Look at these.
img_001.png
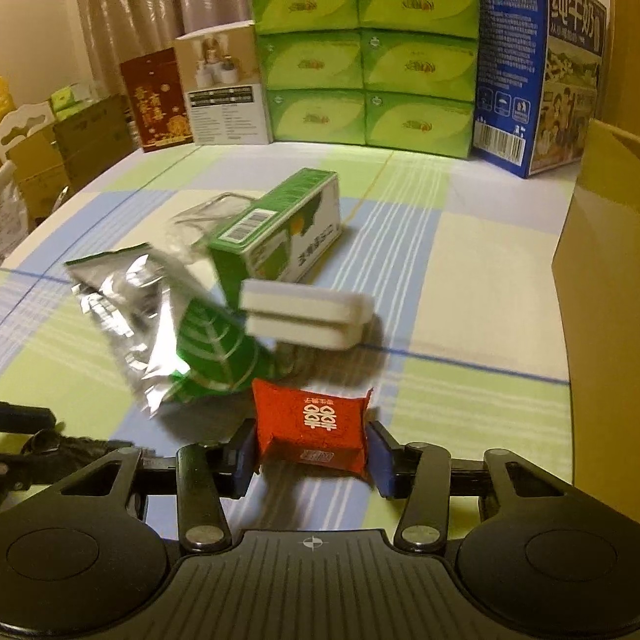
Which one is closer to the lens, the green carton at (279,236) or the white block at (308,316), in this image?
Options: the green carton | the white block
the white block
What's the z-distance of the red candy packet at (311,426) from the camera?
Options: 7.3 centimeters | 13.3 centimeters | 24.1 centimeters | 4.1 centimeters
13.3 centimeters
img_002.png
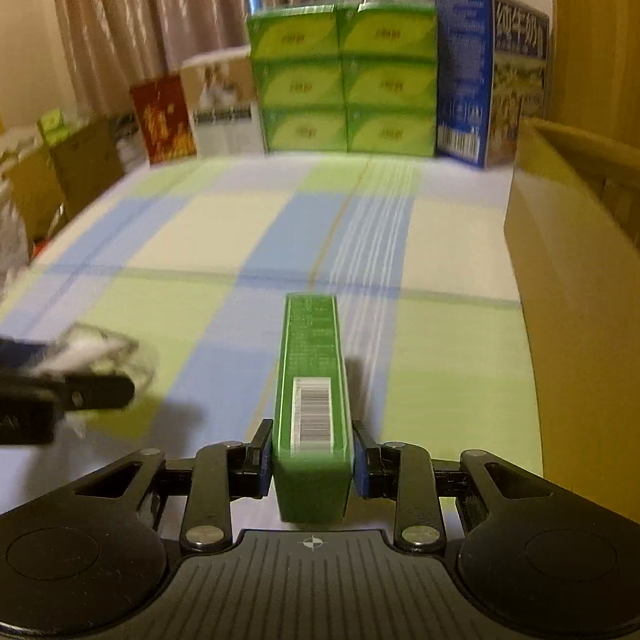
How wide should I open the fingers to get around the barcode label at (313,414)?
1.3 centimeters
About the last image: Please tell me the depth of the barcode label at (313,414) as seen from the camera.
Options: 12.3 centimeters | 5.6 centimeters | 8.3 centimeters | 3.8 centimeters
12.3 centimeters
